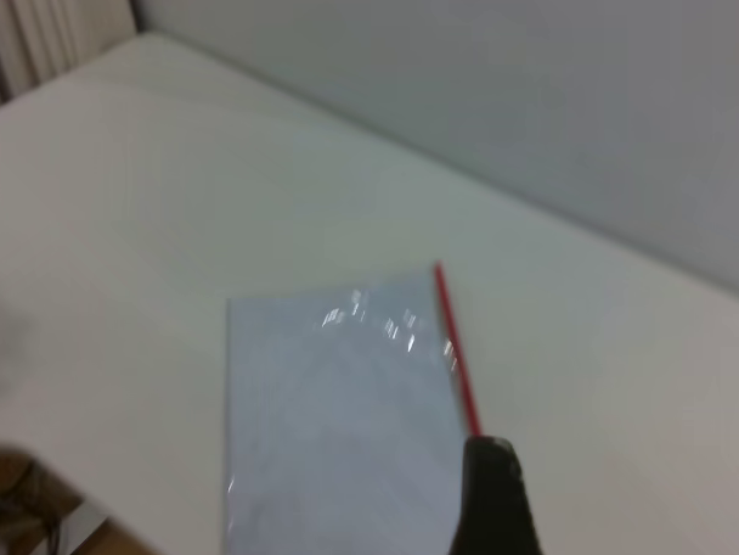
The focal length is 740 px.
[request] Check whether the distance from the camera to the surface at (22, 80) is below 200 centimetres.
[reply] Yes
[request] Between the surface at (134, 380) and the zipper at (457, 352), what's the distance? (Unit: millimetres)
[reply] 316 millimetres
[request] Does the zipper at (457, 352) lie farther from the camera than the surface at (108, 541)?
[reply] No
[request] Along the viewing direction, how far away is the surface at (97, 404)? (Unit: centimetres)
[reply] 69.1 centimetres
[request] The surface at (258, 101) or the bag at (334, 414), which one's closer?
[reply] The bag at (334, 414)
